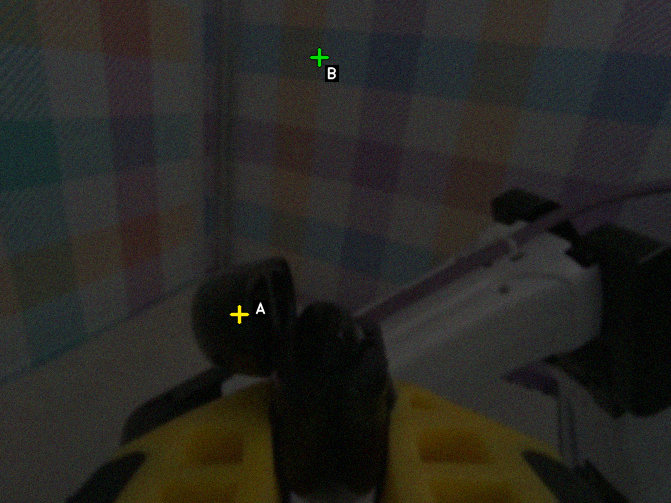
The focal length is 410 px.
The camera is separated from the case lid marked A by 6.9 cm.
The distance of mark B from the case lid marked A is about 76.7 cm.
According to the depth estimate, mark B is 74.3 cm from the camera.
